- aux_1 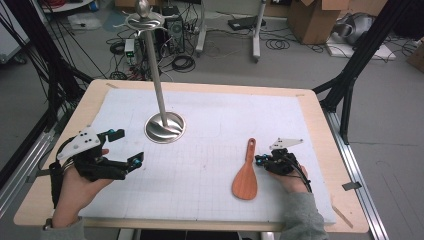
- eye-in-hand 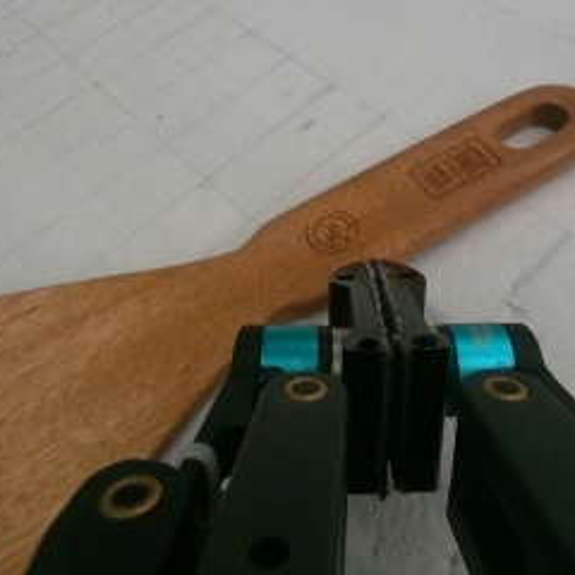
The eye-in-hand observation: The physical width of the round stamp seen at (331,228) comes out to 0.010 meters.
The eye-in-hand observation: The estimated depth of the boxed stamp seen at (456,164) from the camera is 0.116 meters.
